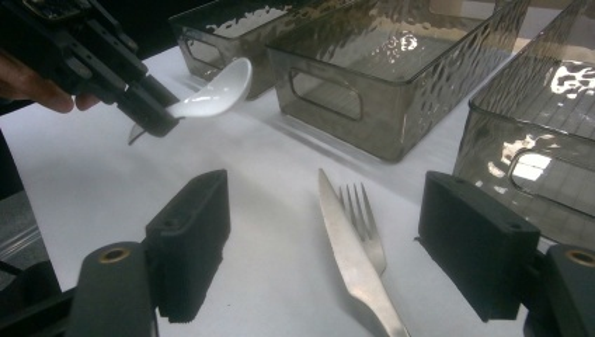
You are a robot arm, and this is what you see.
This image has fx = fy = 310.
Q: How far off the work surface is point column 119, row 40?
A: Approx. 114 mm
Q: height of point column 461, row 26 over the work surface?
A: Approx. 20 mm
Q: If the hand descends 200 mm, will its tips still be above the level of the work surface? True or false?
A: False
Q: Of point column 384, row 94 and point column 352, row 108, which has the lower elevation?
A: Point column 352, row 108
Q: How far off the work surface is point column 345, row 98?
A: Approx. 36 mm
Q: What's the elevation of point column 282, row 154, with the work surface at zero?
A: Approx. 0 mm
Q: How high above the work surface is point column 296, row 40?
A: Approx. 66 mm
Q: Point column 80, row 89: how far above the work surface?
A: Approx. 108 mm
